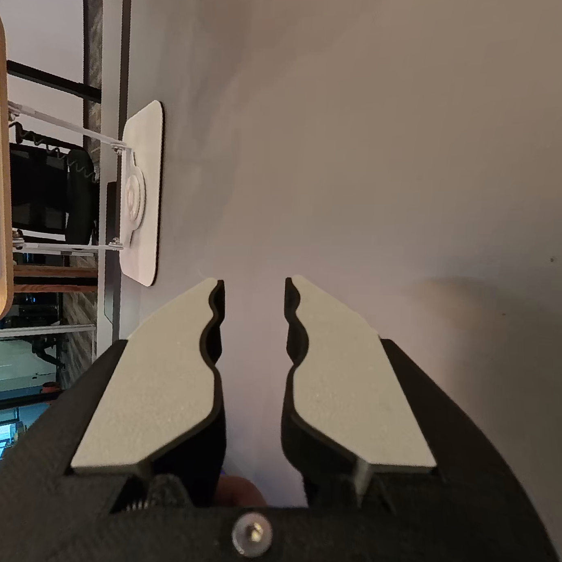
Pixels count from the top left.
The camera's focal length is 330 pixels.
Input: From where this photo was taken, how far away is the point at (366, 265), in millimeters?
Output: Approx. 178 millimeters.
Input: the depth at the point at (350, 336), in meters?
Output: Approx. 0.095 meters.
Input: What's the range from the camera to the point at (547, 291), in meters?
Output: Approx. 0.122 meters.
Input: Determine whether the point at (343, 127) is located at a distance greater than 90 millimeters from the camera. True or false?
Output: True.
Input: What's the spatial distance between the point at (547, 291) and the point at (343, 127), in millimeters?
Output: Approx. 127 millimeters.
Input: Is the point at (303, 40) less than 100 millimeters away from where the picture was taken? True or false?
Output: False.
